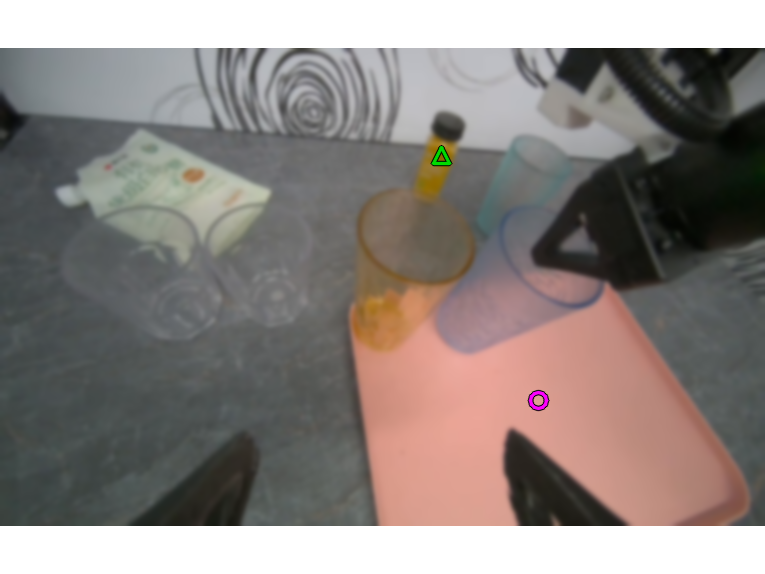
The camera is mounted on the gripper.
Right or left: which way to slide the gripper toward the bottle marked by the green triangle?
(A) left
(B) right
B

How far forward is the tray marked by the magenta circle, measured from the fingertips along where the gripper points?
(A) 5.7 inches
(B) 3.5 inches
A

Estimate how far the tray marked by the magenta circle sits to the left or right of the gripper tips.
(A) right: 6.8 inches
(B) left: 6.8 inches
A

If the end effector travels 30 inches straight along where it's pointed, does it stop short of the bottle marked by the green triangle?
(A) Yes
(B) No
B

